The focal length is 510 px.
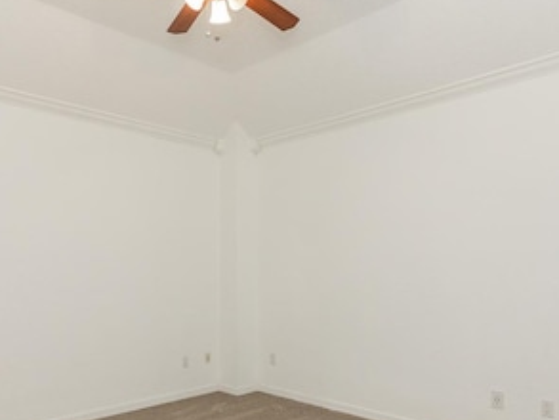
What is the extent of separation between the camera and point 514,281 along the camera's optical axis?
3.90 metres

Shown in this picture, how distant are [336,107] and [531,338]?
8.35ft

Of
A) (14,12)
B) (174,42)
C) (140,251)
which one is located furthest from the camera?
(140,251)

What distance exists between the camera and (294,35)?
4.15 meters

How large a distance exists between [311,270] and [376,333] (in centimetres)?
94

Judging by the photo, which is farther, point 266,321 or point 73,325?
point 266,321

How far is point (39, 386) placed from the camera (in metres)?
4.05

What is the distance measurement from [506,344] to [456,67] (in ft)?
6.95

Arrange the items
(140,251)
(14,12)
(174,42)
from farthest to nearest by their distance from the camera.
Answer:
(140,251) → (174,42) → (14,12)

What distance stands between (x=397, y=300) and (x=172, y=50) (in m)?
2.86

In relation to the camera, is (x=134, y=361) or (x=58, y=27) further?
(x=134, y=361)

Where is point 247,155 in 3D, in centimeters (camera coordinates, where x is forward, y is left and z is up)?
(584, 39, 58)

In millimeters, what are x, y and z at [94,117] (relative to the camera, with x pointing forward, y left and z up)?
(4701, 1719, 827)

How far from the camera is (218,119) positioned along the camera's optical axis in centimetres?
548

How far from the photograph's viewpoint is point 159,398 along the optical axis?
16.1 ft

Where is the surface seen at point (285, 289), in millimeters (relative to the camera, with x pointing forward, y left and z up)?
(5414, -44, -873)

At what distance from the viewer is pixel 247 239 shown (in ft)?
18.9

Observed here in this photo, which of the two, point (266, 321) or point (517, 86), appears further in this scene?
point (266, 321)

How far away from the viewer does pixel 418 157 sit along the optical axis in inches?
178

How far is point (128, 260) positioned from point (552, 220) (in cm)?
360

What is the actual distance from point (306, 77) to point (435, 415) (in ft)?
10.1

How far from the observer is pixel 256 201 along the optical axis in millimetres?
5822

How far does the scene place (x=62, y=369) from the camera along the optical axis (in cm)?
422
